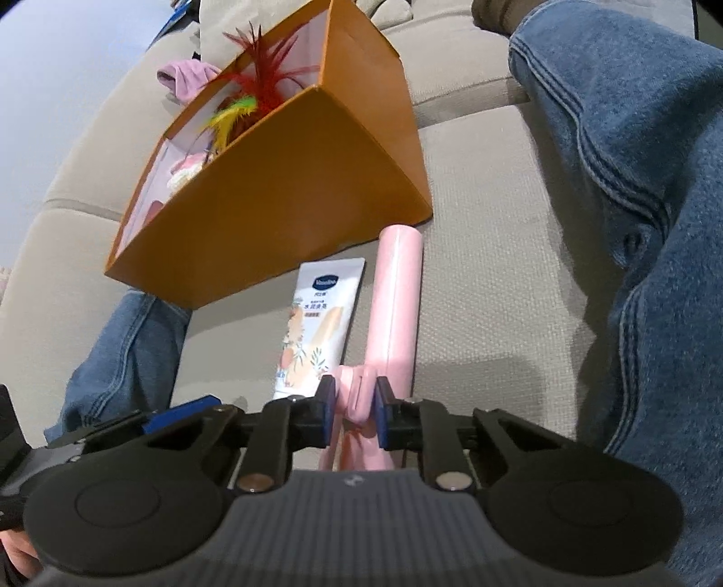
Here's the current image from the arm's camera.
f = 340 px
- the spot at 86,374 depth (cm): 29.0
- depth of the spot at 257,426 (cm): 8.1
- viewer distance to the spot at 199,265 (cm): 26.1
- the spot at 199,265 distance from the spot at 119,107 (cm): 51.6
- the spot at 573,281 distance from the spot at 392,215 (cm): 11.5
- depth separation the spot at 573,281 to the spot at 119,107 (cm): 29.4
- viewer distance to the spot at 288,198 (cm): 18.8
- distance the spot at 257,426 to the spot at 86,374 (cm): 35.2
